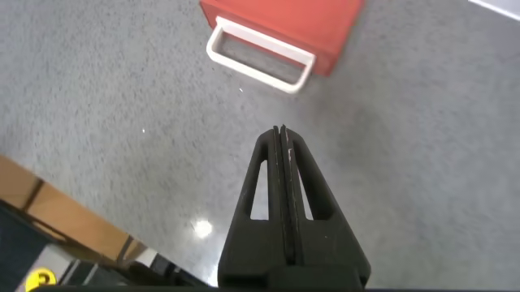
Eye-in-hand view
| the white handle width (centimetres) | 6 |
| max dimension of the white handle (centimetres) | 15 |
